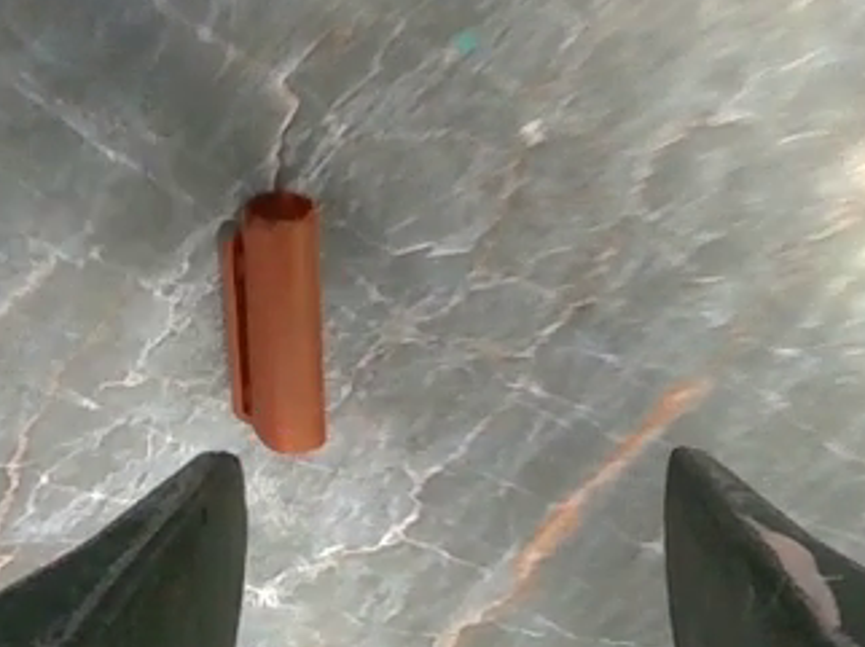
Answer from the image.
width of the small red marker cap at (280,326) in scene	1.6 centimetres
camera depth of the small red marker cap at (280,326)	17.5 centimetres
